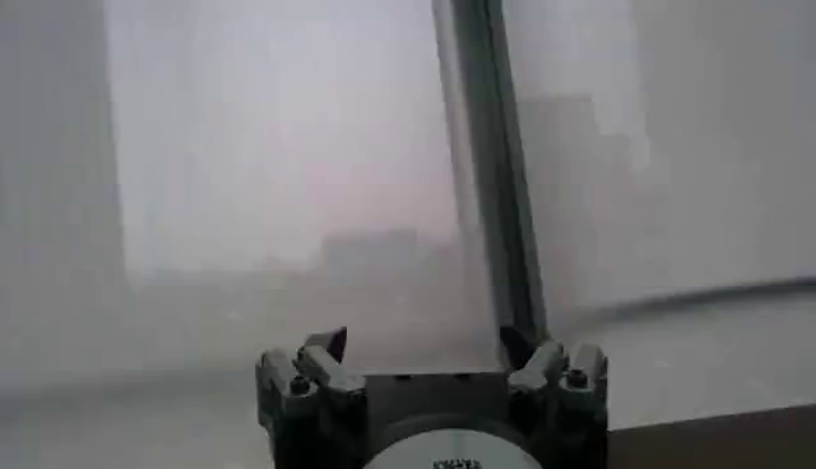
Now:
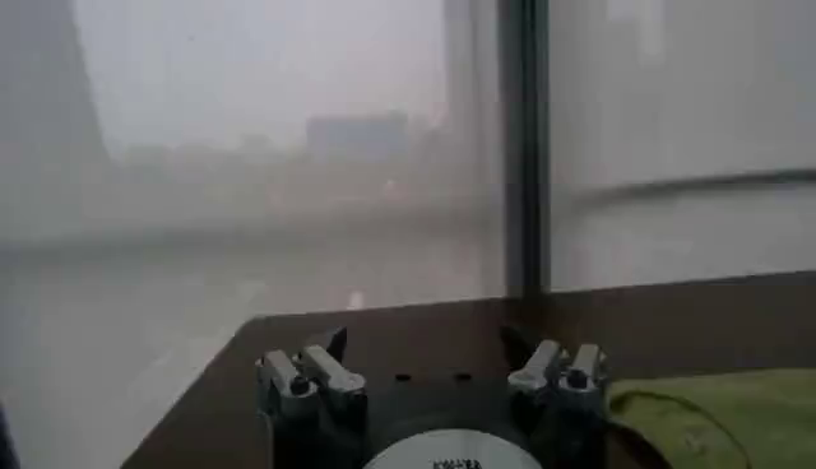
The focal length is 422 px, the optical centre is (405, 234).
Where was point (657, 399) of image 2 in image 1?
out of view
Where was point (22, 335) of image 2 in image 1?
out of view
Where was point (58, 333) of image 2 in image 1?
out of view
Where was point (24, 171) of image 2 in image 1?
out of view
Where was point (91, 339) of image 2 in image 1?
out of view
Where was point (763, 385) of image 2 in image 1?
out of view
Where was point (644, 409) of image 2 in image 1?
out of view
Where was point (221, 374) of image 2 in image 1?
out of view
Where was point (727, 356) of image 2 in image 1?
out of view
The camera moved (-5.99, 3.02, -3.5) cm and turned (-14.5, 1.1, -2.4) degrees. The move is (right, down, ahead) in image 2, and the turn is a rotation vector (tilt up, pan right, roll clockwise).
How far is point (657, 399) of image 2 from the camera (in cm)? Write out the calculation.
Match in image 1: out of view, so can't triangulate
Estimated depth ≈ 42.3 cm
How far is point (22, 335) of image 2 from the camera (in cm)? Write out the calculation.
Match in image 1: out of view, so can't triangulate
Estimated depth ≈ 88.0 cm
